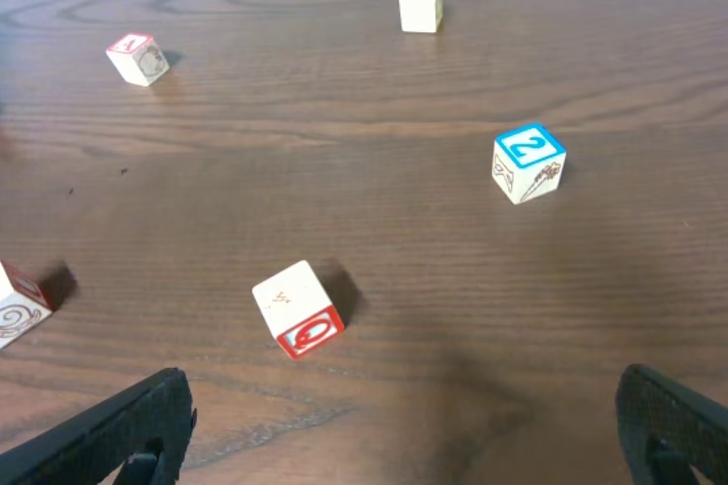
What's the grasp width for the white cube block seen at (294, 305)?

The estimated width of the white cube block seen at (294, 305) is 3.1 centimeters.

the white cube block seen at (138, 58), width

The white cube block seen at (138, 58) is roughly 4.0 centimeters across.

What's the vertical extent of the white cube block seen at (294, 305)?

In this pose, the height of the white cube block seen at (294, 305) is 2.7 centimeters.

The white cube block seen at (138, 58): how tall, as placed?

The white cube block seen at (138, 58) stands 2.9 centimeters high.

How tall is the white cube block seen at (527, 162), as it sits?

The white cube block seen at (527, 162) stands 3.2 centimeters high.

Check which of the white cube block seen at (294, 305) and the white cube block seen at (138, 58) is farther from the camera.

As for the white cube block seen at (294, 305) and the white cube block seen at (138, 58), the farther away is the white cube block seen at (138, 58).

